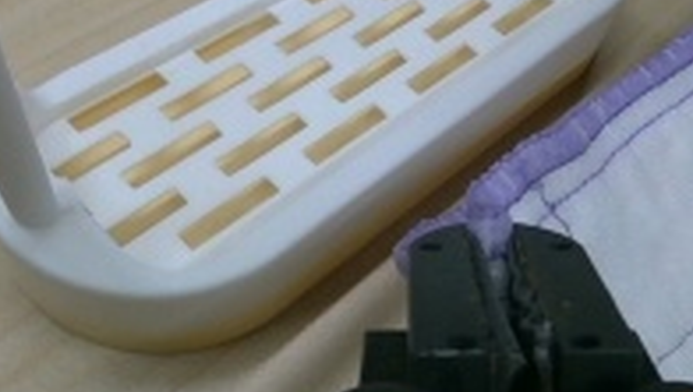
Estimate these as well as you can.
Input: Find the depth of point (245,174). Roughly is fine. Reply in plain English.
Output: The distance between the camera and point (245,174) comes out to 6in.
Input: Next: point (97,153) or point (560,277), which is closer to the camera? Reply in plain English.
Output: From the camera's viewpoint, the closer of point (97,153) and point (560,277) is point (560,277).
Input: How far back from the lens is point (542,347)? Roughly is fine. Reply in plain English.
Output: Relative to the camera, point (542,347) sits at a depth of 3in.
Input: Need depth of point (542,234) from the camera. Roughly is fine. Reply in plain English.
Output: Point (542,234) has a depth from the camera of 4in.
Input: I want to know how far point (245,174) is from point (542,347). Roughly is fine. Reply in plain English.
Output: distance from point (245,174) to point (542,347) is roughly 4in
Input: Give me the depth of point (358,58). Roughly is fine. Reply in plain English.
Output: The z-distance from the camera to point (358,58) is 7in.
